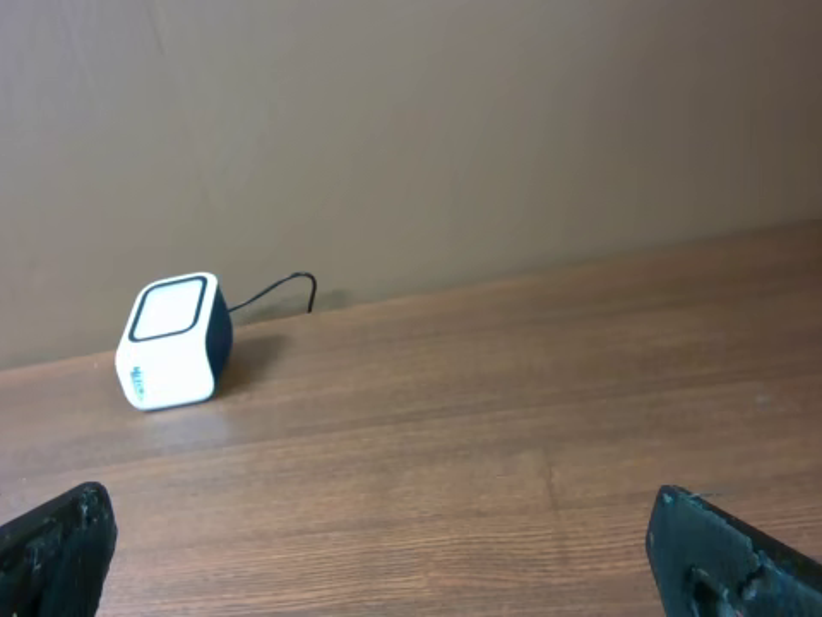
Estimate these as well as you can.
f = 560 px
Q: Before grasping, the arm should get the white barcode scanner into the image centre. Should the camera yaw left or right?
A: Left
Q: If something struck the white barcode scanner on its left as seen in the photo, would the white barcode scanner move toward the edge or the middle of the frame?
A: The middle
